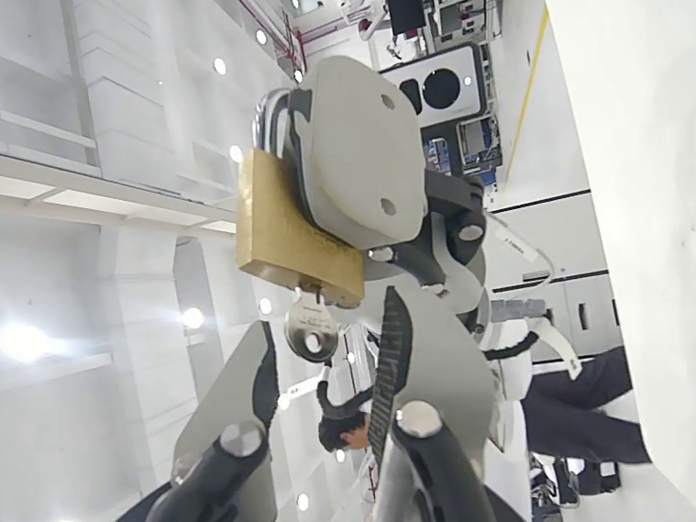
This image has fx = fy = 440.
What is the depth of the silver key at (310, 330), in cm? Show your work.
Real span ≈ 1.9 cm
Endpoints: (292, 305), (329, 358)
Span in the image = √((329 − 292)² + (358 − 305)²) = 65 px
Distance = focal length × real span / span in the image = 440 × 1.9 / 65 = 12.9 cm
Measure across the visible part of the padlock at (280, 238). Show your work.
Real span ≈ 4.6 cm
Endpoints: (238, 191), (342, 306)
Span in the image = √((342 − 238)² + (306 − 191)²) = 155 px
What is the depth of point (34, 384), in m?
2.992
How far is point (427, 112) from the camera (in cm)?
21.1
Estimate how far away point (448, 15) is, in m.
3.817
